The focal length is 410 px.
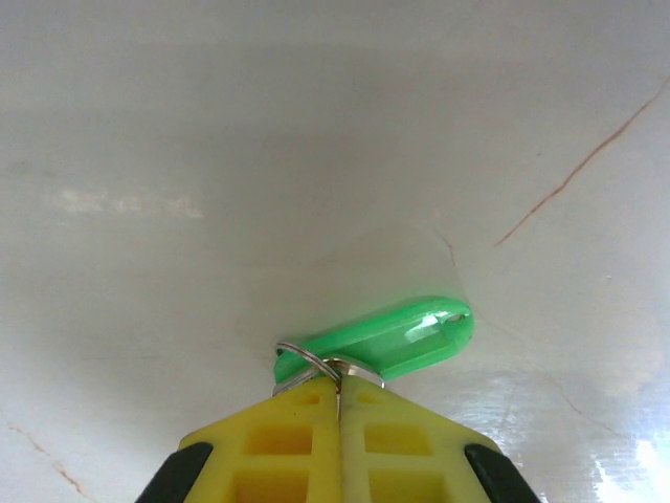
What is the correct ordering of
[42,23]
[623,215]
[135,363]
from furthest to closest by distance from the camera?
[135,363] → [623,215] → [42,23]

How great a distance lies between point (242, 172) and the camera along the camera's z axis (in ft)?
0.23

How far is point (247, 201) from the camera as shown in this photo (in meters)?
0.07

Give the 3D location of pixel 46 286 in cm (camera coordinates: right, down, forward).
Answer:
(-6.0, 0.7, 8.5)

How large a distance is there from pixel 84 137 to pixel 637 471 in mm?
183

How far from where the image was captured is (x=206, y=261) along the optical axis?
3.25 inches

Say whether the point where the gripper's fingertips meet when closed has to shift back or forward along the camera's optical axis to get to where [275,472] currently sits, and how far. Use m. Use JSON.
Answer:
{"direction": "back", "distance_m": 0.036}

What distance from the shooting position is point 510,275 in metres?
0.09

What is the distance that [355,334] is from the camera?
0.09 metres

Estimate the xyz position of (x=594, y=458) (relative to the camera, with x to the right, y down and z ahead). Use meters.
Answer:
(0.084, 0.067, 0.131)

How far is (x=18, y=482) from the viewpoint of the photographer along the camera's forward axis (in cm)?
12.9

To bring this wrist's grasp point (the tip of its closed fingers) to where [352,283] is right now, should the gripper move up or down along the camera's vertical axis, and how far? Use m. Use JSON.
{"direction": "up", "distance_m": 0.027}

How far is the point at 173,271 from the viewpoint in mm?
84

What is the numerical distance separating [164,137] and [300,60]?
26 millimetres

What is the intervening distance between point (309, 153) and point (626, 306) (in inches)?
3.15

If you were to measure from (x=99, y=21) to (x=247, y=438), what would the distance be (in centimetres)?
6.7

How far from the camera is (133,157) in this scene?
0.229 ft

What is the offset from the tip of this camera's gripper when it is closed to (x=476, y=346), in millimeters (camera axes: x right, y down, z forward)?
(33, -11, 5)

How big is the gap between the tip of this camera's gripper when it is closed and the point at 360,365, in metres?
0.009

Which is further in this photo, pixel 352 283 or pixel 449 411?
pixel 449 411

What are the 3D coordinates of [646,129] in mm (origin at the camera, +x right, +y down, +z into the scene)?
(53, -21, 69)

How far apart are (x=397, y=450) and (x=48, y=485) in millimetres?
124

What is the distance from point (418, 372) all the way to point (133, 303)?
6.9 cm

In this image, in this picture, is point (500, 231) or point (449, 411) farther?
point (449, 411)

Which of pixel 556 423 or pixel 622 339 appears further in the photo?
pixel 556 423

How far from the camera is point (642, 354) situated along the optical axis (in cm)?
10.3

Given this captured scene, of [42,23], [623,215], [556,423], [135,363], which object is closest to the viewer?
[42,23]
